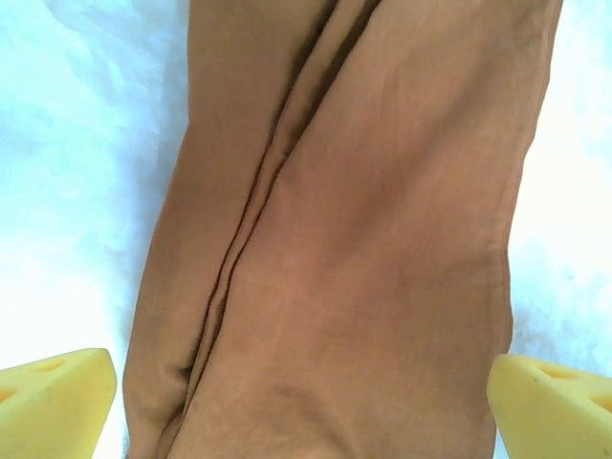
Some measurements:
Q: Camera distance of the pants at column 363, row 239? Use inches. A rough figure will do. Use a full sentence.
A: The estimated depth of the pants at column 363, row 239 from the camera is 9 inches.
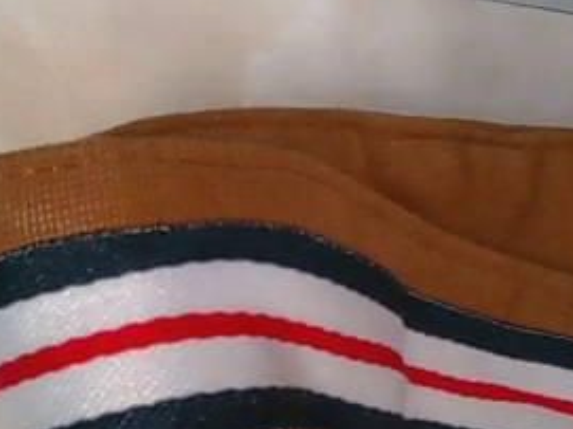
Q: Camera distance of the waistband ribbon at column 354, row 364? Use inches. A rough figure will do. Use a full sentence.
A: The estimated depth of the waistband ribbon at column 354, row 364 from the camera is 4 inches.
